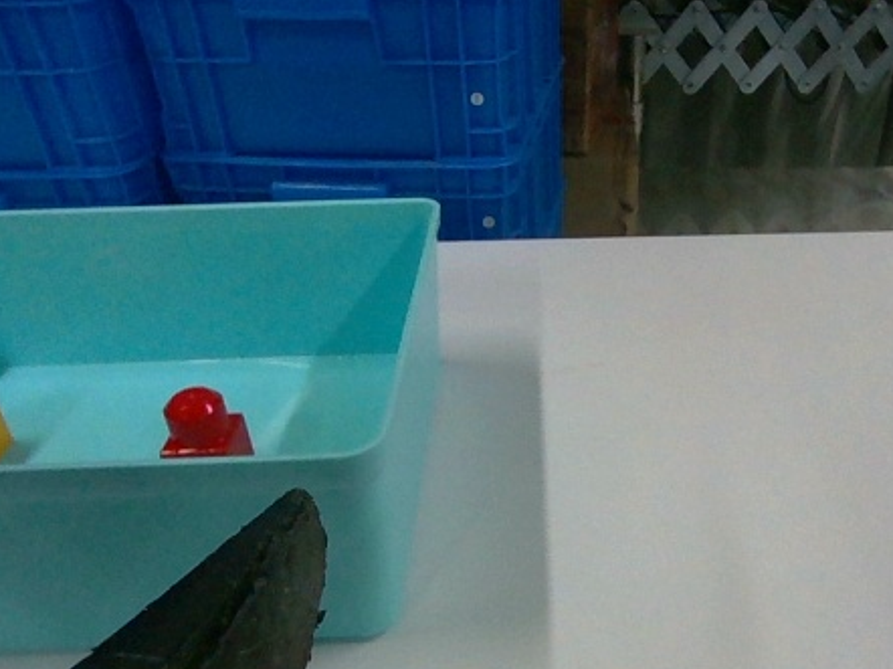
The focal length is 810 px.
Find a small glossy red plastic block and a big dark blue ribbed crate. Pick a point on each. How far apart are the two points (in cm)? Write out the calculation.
Small glossy red plastic block: pixel (209, 429), depth ≈ 36.5 cm
Big dark blue ribbed crate: pixel (342, 53), depth ≈ 63.5 cm
Offset across the image ≈ 28.2 cm
Depth offset = 63.5 − 36.5 = 27.0 cm
Total distance = √(offset across the image² + depth offset²) = √(28.2² + 27.0²) = 39.0 cm
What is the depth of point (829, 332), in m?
0.542
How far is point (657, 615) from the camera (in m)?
0.342
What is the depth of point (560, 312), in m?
0.559
